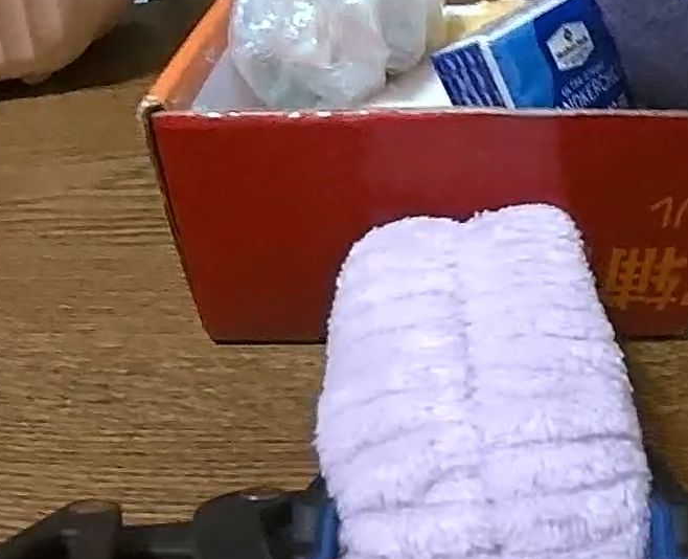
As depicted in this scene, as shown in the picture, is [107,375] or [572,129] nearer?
[572,129]

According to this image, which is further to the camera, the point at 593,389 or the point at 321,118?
the point at 321,118

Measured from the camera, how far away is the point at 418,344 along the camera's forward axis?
13.3cm

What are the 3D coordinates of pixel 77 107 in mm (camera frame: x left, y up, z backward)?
(129, 79, -352)

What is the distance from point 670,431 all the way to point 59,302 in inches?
7.23

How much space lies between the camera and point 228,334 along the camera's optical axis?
0.699ft

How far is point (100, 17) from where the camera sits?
362 mm

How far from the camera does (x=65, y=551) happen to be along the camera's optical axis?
0.299 feet

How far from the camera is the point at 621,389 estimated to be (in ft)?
0.40

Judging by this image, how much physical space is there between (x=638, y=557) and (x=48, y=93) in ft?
1.16

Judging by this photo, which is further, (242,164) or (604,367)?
(242,164)

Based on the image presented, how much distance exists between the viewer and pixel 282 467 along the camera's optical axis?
0.596ft

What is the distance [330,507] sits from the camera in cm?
11.8

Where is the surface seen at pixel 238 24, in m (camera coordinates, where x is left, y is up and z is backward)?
(0.032, 0.072, -0.215)

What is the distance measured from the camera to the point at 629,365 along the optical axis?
7.60 inches

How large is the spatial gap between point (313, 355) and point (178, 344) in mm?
40

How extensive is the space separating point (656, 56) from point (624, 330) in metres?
0.07
